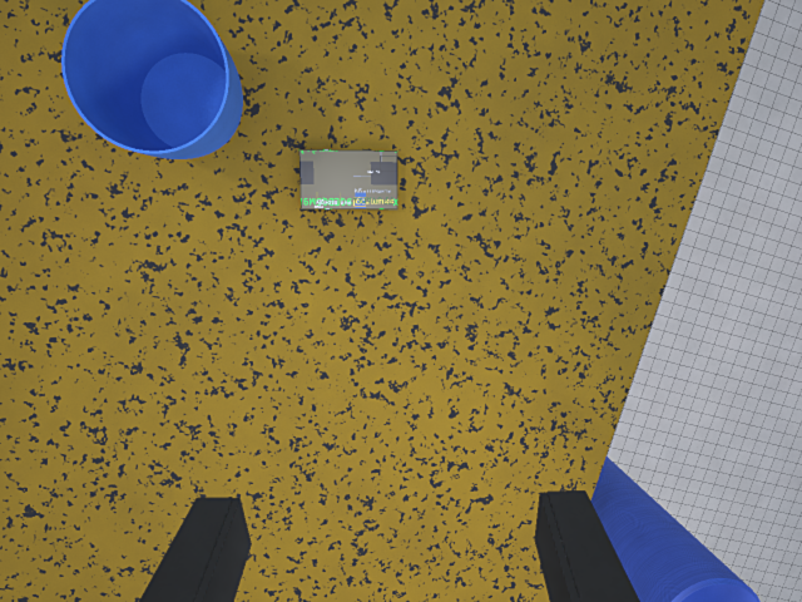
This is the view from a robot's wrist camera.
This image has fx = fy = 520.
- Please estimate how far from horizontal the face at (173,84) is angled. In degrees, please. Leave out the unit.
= 0
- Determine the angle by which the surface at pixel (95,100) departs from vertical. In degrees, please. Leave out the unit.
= 2
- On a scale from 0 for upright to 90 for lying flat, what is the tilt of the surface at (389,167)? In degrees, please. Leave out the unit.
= 90
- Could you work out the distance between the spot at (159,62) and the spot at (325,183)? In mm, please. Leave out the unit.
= 118
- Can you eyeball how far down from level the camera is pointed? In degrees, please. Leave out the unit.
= 78
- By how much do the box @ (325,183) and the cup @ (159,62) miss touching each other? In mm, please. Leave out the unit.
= 37
